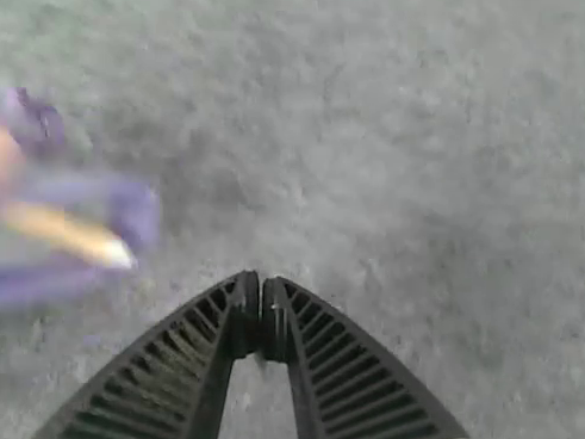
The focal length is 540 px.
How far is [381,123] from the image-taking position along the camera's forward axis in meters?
0.318

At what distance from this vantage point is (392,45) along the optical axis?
33.3cm

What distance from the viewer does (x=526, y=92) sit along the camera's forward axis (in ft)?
1.092

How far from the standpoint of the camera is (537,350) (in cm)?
29.2

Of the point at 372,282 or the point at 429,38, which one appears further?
the point at 429,38

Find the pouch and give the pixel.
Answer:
(19, 239)

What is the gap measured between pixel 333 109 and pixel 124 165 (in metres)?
0.123

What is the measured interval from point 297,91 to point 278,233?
8.8 cm

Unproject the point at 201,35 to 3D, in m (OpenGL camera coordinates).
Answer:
(-0.054, 0.111, -0.322)

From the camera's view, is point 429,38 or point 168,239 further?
point 429,38

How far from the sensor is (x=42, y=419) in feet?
0.861

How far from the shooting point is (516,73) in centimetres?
33.6

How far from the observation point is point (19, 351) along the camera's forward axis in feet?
0.879

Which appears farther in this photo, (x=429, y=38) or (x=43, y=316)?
(x=429, y=38)

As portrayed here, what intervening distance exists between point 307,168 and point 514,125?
0.432 ft

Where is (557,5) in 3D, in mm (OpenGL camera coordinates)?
(177, 143, -353)

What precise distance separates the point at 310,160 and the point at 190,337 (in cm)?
21.1

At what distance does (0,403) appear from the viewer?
0.858 feet
